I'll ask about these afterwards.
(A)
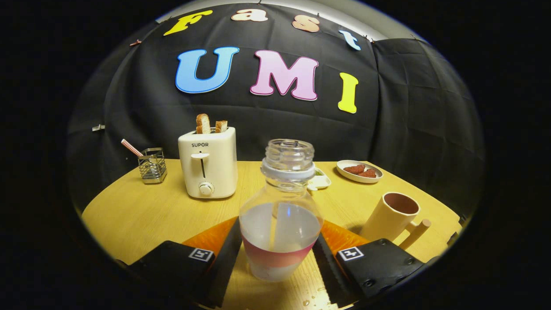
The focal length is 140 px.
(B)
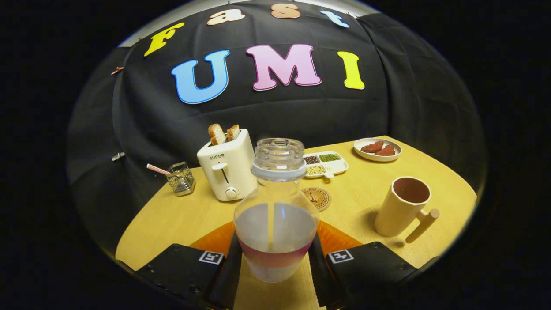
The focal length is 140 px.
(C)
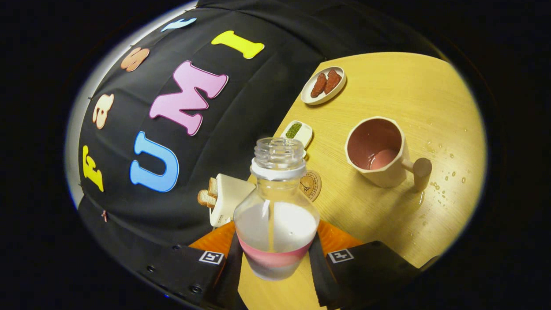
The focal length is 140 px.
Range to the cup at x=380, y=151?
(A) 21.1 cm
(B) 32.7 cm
A
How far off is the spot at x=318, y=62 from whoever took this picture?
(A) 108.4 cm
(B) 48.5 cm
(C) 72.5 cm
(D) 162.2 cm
C
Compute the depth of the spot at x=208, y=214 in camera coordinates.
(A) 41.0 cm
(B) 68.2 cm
B
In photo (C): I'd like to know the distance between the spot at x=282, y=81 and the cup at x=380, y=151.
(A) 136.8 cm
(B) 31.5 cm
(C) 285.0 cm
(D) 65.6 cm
D
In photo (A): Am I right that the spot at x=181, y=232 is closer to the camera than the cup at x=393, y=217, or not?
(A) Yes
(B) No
B
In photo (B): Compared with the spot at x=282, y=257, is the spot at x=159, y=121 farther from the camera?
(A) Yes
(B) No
A
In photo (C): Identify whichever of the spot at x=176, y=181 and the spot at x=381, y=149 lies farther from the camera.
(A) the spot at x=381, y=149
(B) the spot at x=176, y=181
B
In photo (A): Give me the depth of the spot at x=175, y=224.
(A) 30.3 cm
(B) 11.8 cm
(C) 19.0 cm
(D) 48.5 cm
C
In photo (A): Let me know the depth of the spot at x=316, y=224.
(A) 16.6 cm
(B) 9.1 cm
B
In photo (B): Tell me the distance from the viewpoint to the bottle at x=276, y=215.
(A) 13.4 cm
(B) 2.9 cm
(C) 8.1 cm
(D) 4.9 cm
C
